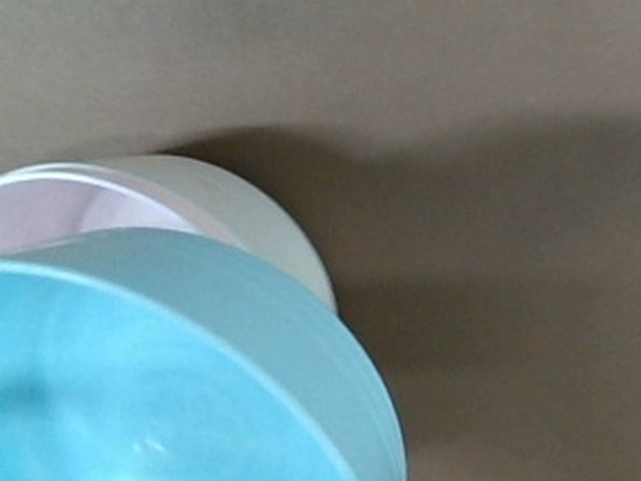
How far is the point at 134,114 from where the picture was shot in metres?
0.261

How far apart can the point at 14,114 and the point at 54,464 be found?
0.386 feet

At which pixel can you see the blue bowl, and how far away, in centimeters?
[70,477], 20.2 centimeters

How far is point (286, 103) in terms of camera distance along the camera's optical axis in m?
0.244

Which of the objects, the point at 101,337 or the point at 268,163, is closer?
the point at 101,337

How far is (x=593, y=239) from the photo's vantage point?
0.226 meters

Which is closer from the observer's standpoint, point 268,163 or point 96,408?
point 96,408

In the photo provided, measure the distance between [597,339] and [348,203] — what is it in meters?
0.081

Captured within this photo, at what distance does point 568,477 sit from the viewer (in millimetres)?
258

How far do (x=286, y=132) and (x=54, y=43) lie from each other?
2.85 inches

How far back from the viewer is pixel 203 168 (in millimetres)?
247

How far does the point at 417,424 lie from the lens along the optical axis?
0.267 meters

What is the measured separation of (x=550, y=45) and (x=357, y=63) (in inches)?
2.06

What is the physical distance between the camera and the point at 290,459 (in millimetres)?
192

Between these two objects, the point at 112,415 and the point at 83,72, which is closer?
the point at 112,415

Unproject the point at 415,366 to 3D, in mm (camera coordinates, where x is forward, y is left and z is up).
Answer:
(260, -29, -38)

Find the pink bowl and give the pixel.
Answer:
(134, 217)

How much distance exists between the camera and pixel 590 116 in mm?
214

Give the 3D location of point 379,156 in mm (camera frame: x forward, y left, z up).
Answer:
(239, -17, 23)
